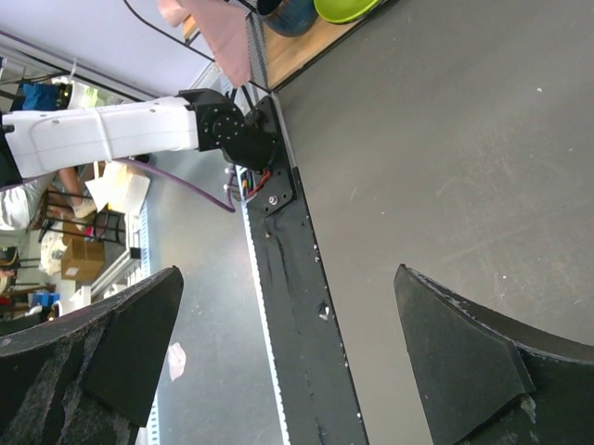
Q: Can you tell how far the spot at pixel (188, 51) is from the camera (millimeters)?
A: About 729 millimeters
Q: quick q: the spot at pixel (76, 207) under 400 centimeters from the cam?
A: Yep
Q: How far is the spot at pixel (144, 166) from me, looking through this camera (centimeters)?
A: About 63.4 centimeters
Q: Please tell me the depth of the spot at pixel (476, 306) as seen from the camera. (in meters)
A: About 0.104 meters
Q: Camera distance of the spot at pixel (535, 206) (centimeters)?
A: About 30.7 centimeters
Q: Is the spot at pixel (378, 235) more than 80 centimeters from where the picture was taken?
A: Nope
